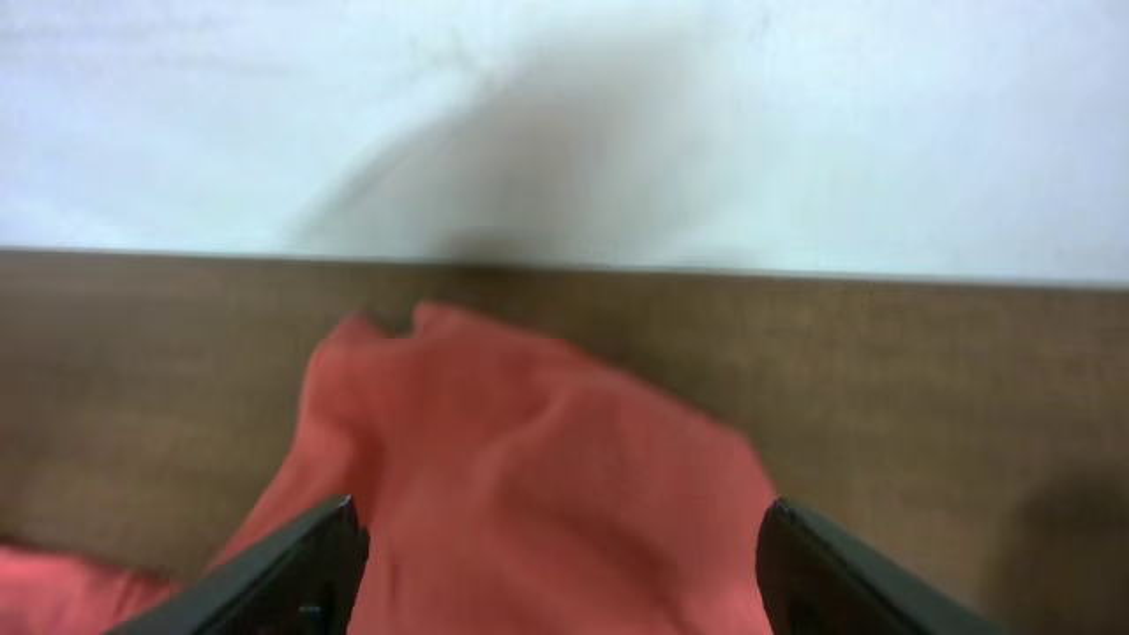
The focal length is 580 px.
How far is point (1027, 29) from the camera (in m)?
0.127
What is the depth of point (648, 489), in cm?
17.8
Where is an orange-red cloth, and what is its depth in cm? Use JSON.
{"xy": [561, 496], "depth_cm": 18.1}
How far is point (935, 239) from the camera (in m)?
0.188
